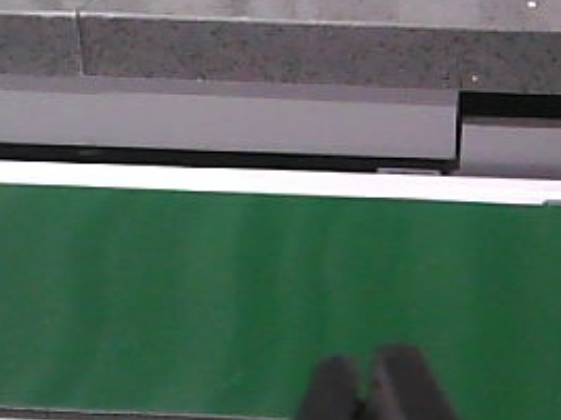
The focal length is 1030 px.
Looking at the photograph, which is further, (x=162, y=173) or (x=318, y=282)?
(x=162, y=173)

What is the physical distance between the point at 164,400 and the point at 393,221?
0.13m

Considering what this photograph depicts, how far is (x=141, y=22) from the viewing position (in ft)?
1.90

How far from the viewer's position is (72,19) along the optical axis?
585mm

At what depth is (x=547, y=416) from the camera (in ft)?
0.99

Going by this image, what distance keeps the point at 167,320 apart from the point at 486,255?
0.399 ft

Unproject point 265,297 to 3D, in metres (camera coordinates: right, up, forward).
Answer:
(-0.005, -0.031, 0.368)

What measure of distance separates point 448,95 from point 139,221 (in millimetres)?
235

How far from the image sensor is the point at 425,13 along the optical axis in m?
0.58

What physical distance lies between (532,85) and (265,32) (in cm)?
15.3

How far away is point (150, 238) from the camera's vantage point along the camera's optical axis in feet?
1.34

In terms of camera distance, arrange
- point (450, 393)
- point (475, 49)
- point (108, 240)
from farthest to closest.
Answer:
point (475, 49)
point (108, 240)
point (450, 393)

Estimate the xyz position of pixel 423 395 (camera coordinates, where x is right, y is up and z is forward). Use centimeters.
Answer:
(1.4, -1.8, 10.2)

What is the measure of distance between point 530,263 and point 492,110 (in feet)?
0.74

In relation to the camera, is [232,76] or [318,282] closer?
[318,282]

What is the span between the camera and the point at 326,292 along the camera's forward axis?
36.9cm

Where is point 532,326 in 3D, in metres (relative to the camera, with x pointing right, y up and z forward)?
(0.085, -0.039, 0.344)

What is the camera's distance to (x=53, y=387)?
0.33 metres

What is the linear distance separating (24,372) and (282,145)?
30.5 centimetres

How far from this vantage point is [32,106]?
62.8 cm

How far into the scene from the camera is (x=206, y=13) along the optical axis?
1.908 ft

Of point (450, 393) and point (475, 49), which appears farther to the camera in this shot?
point (475, 49)

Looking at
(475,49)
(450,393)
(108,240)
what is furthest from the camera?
(475,49)
